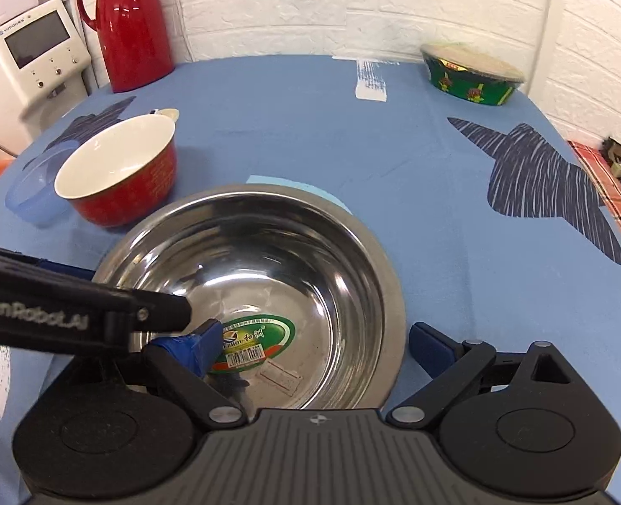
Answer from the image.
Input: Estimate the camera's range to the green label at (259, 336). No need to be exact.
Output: roughly 0.14 meters
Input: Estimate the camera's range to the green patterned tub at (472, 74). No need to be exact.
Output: roughly 0.31 meters
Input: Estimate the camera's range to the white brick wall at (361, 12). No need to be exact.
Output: roughly 0.41 meters
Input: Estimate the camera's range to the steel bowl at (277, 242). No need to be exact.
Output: roughly 0.16 meters
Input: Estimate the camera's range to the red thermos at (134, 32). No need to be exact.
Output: roughly 0.39 meters
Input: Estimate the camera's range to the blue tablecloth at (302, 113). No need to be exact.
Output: roughly 0.32 meters
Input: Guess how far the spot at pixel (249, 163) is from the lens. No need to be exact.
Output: roughly 0.26 meters
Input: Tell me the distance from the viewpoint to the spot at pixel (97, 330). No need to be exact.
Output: roughly 0.08 meters
